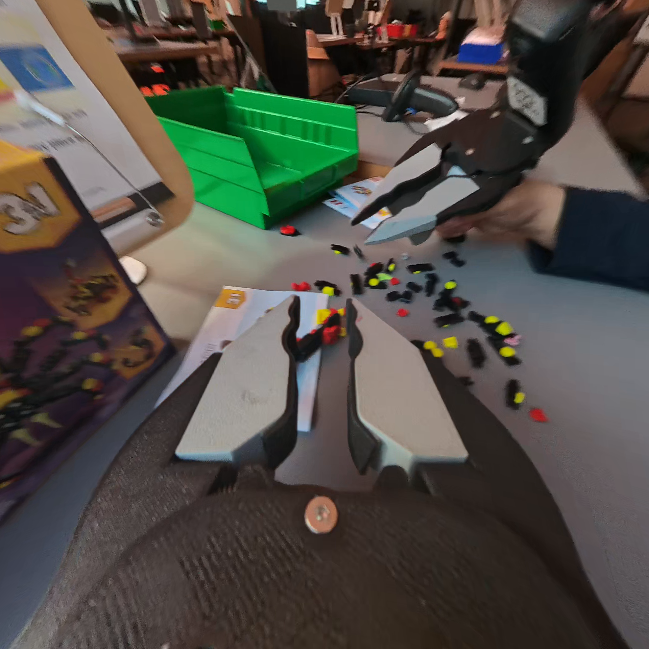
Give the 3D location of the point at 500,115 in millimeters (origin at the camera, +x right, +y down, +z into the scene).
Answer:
(152, -180, 235)

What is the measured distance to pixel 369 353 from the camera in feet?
0.306

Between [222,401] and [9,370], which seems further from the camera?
[9,370]

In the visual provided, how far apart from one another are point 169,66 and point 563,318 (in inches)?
83.40

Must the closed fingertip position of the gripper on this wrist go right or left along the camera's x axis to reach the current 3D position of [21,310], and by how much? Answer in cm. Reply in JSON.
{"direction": "left", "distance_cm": 13.4}

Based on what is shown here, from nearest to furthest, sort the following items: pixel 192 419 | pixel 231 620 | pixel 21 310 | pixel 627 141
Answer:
pixel 231 620 → pixel 192 419 → pixel 21 310 → pixel 627 141

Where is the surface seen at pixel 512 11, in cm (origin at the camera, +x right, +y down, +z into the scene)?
(11.4, -19.0, 16.6)

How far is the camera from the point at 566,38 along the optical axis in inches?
6.14

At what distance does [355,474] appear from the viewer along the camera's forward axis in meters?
0.161

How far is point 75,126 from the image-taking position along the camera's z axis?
0.195 m

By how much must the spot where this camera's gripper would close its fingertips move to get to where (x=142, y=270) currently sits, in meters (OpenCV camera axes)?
(-0.188, -0.041, 0.130)

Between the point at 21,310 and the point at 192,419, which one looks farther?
the point at 21,310

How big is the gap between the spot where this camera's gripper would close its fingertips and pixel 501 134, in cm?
22.1

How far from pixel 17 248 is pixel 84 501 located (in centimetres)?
13.4

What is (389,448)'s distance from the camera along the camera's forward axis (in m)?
0.065

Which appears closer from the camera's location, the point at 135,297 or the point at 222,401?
the point at 222,401

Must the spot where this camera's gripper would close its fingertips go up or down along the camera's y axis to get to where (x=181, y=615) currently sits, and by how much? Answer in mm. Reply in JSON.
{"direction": "down", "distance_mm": 57}

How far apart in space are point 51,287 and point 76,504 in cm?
11.8

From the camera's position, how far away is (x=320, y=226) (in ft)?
1.178

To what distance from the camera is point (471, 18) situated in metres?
3.937

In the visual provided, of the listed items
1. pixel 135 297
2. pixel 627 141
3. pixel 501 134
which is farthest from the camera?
pixel 627 141

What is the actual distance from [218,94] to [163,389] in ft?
1.781

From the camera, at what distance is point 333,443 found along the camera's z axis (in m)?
0.173

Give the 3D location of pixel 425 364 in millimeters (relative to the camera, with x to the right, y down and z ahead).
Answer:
(33, 13, 89)

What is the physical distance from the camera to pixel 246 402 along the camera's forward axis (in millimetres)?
76

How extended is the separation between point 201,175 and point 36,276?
0.933 ft

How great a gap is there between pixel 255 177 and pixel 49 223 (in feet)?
0.685
